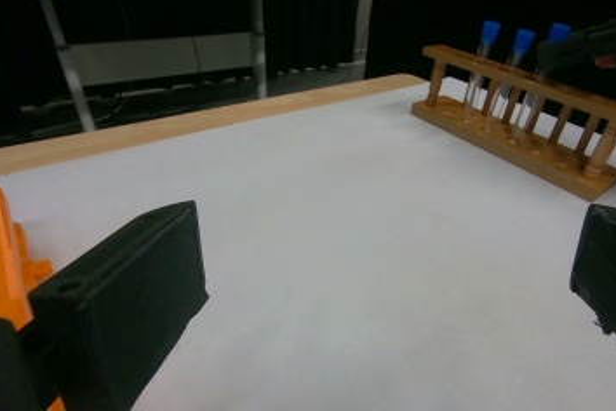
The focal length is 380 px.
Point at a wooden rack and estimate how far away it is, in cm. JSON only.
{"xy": [580, 171], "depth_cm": 37.9}
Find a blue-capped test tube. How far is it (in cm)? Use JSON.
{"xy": [491, 26], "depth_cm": 38.7}
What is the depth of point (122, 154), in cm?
35.6
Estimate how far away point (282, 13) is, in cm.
217.4
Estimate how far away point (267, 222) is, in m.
0.295
